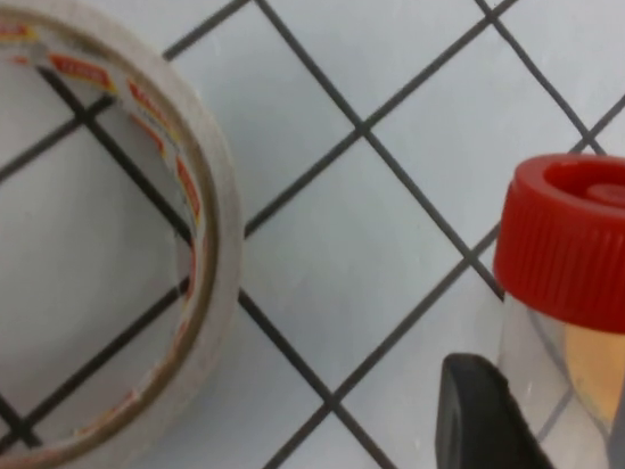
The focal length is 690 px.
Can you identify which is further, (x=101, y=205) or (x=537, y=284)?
(x=101, y=205)

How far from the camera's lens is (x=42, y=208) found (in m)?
0.143

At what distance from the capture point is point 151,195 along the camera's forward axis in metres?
0.149

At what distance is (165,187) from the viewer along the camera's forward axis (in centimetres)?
14.9

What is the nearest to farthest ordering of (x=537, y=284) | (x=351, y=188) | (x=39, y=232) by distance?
(x=537, y=284)
(x=39, y=232)
(x=351, y=188)

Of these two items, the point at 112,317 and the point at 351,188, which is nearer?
the point at 112,317

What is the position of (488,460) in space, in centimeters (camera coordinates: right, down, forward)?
(2.0, 2.6, 8.0)

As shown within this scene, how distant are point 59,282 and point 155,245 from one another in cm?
2.1

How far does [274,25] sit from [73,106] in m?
0.051

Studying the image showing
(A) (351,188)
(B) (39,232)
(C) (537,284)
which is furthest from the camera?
(A) (351,188)

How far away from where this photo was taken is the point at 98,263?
144mm

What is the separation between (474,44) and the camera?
18.0 cm

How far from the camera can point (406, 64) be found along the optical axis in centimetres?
17.4

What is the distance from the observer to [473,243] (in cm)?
16.9

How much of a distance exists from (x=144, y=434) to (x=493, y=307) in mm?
87

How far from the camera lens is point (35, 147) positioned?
145 millimetres

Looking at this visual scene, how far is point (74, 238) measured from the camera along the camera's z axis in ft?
0.471

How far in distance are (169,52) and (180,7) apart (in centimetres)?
1.2

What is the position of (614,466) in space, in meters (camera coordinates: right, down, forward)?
(0.052, 0.040, 0.121)

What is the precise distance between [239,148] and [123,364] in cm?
5.4

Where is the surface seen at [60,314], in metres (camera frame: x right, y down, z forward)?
(-0.051, 0.016, 0.140)

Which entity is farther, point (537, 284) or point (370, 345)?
point (370, 345)

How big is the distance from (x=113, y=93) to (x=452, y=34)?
0.087 metres
